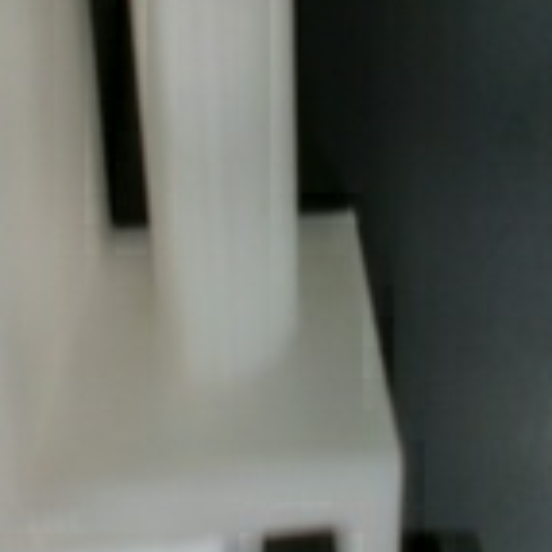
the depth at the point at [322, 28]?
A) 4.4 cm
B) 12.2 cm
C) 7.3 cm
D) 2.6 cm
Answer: C)
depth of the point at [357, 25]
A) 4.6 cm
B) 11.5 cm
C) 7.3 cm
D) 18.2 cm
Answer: C)
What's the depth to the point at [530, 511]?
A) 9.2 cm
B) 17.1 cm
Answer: A)
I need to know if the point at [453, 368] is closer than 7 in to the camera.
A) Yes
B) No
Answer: A)
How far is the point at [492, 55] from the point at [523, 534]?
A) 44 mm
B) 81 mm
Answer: A)
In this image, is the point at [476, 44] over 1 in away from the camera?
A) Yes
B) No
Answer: A)
